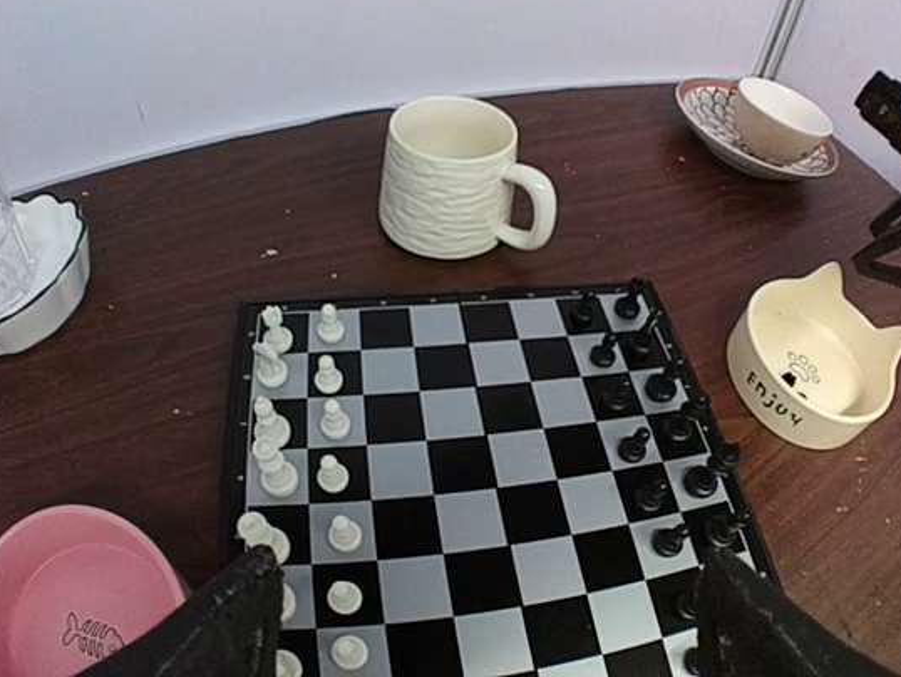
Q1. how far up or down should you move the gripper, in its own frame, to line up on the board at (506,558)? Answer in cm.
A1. 13.4 down

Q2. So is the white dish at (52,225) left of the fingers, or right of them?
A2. left

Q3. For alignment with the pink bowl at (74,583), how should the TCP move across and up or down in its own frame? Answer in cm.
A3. 21.0 left; 13.3 down

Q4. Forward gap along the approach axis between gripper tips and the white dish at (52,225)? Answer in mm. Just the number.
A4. 270

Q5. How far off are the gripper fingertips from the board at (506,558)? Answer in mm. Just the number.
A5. 175

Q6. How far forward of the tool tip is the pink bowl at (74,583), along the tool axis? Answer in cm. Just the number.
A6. 6.2

